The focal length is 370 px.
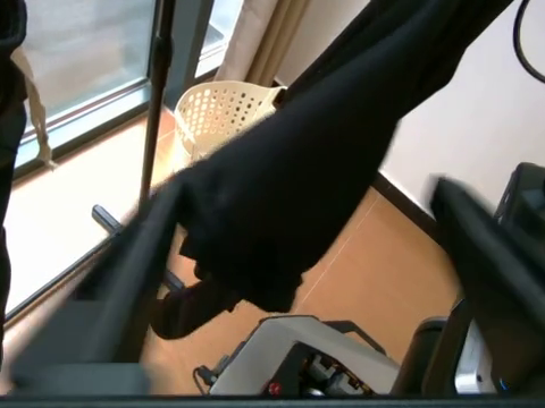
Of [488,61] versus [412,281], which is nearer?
[488,61]

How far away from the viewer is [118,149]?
1383mm

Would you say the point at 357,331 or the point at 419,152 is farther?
the point at 419,152

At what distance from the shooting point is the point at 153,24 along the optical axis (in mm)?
1287

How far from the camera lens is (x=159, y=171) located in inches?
55.04

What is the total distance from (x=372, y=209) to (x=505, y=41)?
2.679 feet

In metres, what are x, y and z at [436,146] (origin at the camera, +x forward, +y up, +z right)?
(1.432, 0.227, 0.645)

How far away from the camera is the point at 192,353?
44.98 inches

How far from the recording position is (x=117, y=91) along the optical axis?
55.97 inches

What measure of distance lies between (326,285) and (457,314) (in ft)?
3.123

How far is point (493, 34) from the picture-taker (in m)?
1.113

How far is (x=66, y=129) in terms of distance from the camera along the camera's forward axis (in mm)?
1284

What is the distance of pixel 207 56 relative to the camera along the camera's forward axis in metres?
1.632

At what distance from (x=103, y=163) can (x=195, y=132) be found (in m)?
0.349

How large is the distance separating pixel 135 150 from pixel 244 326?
771 millimetres

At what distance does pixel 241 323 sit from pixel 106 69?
1012mm

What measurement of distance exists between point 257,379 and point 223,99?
93.9cm

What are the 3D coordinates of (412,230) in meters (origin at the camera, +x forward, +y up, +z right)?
(1.682, -0.122, 0.645)

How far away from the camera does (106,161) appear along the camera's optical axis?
1.337 metres

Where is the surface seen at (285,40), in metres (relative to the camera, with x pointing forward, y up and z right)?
(1.350, 0.605, 0.047)

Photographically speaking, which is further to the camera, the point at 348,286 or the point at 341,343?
the point at 348,286
